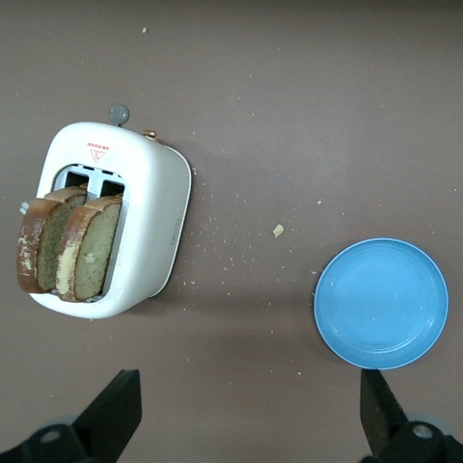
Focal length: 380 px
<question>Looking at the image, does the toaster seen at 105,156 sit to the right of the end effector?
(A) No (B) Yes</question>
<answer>A</answer>
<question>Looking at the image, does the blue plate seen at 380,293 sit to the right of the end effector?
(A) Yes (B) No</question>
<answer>A</answer>
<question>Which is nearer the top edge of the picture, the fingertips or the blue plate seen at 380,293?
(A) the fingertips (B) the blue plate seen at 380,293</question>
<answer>B</answer>
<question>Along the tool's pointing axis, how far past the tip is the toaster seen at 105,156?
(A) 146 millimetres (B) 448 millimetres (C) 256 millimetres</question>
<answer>C</answer>
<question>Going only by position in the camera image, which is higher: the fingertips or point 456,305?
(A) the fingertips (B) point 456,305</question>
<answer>B</answer>
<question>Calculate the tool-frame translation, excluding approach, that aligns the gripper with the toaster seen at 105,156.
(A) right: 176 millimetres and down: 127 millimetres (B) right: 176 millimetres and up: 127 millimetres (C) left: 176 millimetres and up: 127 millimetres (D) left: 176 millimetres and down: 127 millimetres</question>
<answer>C</answer>
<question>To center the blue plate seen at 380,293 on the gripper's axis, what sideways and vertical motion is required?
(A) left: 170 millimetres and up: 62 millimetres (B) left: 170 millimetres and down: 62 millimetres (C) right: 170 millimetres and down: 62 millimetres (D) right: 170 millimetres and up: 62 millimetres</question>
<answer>C</answer>
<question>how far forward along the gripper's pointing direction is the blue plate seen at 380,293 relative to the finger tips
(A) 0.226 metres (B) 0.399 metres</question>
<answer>B</answer>
